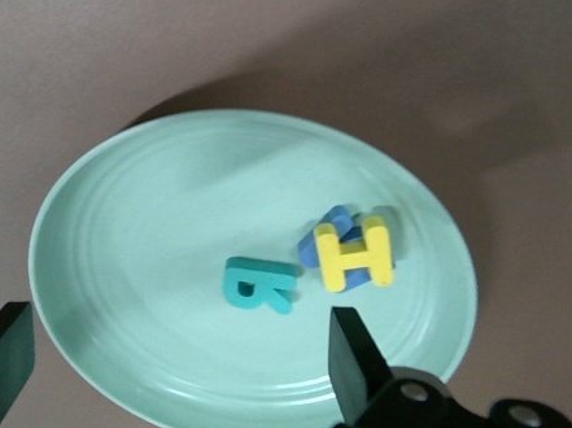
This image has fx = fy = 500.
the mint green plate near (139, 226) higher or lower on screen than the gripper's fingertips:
higher
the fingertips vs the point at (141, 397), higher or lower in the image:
higher
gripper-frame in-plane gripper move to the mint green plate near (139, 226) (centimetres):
left 2.6, up 1.5
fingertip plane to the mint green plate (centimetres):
8.0
